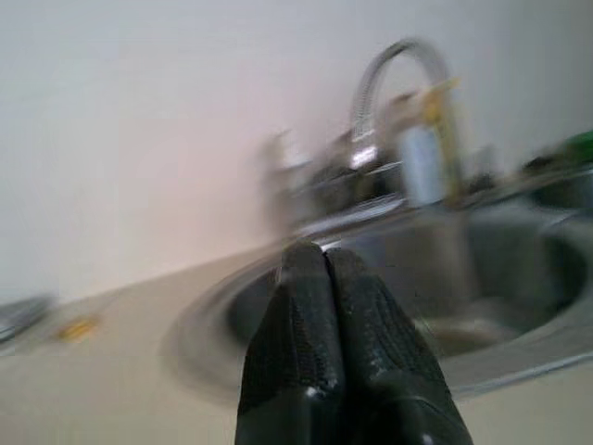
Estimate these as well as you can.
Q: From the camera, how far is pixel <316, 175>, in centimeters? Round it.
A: 60 cm
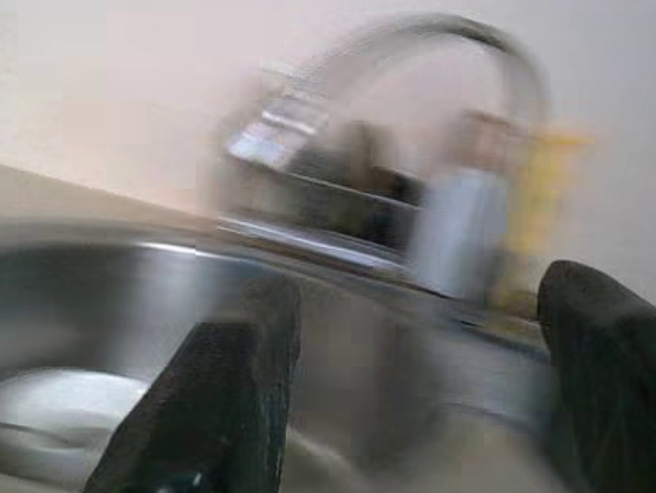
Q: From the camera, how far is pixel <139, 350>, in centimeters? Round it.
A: 52 cm
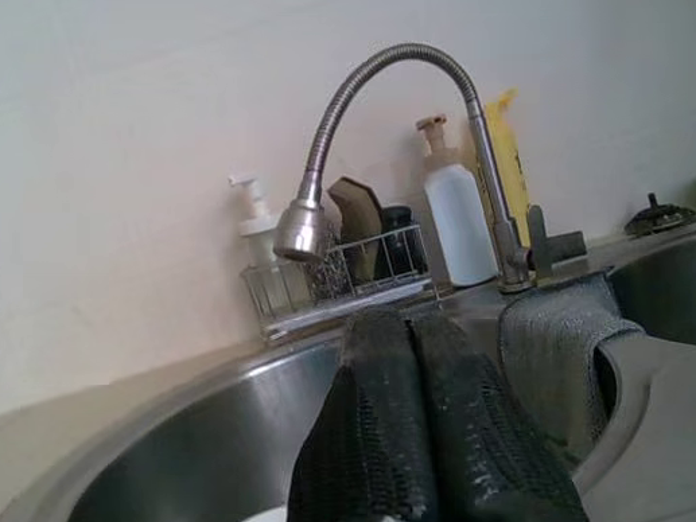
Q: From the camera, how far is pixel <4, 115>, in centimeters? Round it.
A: 61 cm
